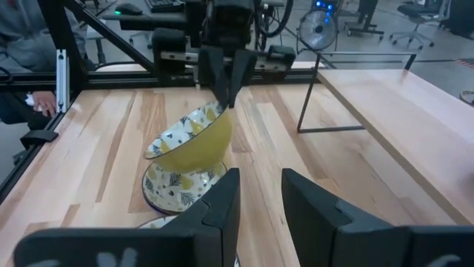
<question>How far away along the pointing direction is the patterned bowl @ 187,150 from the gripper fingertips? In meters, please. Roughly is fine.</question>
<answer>0.12 m from the fingertips.</answer>
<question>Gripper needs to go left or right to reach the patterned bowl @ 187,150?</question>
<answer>Going by the photo, left.</answer>
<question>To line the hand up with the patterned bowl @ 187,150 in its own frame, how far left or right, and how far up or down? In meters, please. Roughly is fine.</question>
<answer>You'd move 0.06 m left and 0.04 m down.</answer>
